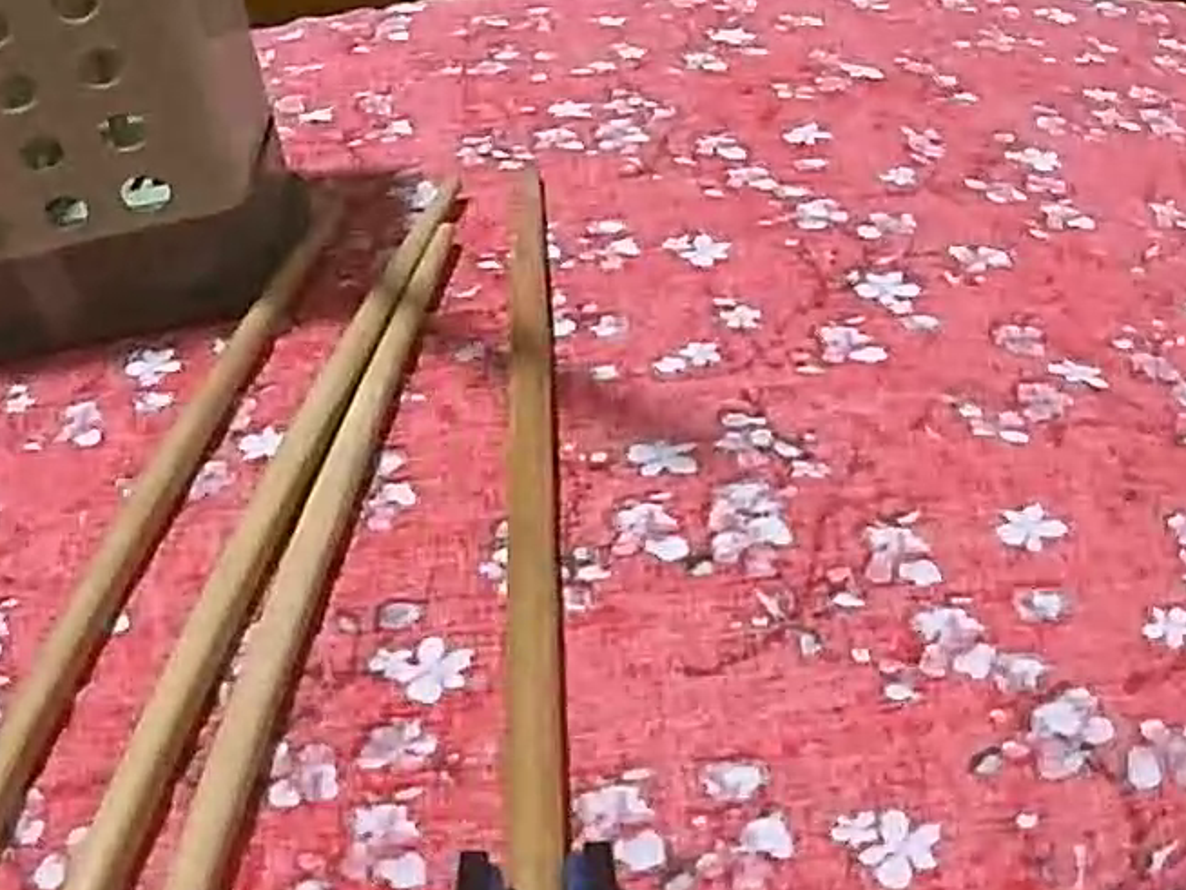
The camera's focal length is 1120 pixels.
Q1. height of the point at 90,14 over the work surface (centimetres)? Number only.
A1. 7.0

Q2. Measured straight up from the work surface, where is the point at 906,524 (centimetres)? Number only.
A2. 0.0

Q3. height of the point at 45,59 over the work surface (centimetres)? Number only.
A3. 6.4

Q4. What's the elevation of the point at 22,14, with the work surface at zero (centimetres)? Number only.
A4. 7.5

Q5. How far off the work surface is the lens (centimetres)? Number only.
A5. 12.3

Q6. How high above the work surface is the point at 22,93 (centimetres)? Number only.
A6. 5.8

